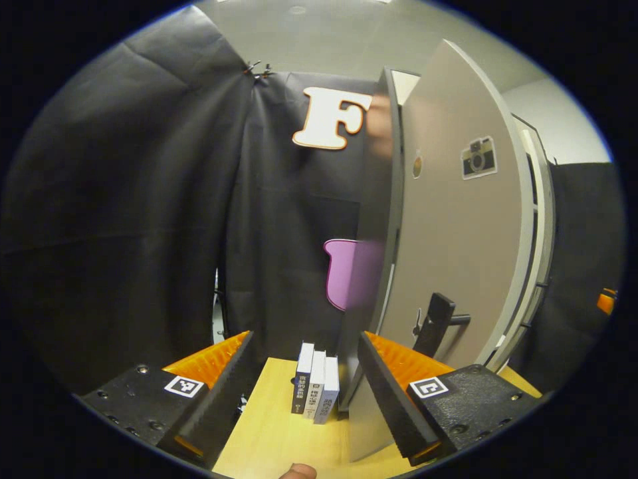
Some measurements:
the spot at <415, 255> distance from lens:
10.3 inches
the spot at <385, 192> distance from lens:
13.9 inches
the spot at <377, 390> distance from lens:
3.2 inches
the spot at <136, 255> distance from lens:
10.3 inches
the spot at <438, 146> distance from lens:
8.0 inches
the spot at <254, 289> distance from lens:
25.8 inches
